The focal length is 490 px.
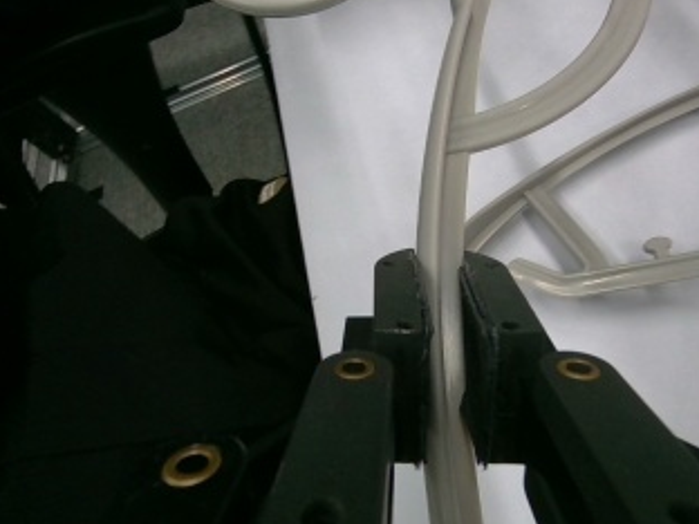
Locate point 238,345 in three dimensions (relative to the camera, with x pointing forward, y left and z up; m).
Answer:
(0.330, 0.072, -0.056)

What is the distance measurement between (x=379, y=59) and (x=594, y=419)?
0.286 m

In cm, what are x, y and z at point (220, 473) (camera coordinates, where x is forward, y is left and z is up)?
(5.4, 1.4, -2.3)

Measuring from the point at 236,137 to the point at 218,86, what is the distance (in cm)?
24.5

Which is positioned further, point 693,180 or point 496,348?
point 693,180

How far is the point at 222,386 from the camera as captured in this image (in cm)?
28.6

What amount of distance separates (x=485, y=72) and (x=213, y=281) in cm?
23.9

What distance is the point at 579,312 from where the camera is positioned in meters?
0.196

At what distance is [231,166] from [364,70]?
111.0 cm

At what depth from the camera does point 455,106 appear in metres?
0.109

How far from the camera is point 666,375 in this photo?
17.4cm

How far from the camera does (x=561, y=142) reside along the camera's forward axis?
0.234m

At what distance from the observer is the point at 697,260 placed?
17.3 cm

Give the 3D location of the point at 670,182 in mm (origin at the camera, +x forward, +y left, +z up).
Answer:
(206, -145, 36)

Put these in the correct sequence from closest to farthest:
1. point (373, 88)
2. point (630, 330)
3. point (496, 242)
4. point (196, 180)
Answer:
point (630, 330)
point (496, 242)
point (373, 88)
point (196, 180)

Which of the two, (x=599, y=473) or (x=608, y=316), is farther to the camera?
(x=608, y=316)

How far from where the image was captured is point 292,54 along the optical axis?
331 millimetres

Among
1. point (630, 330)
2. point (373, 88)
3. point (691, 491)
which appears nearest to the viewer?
point (691, 491)

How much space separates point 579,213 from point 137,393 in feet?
0.787

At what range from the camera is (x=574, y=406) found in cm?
5.8

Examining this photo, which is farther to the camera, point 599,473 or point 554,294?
point 554,294

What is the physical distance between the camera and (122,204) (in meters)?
1.548
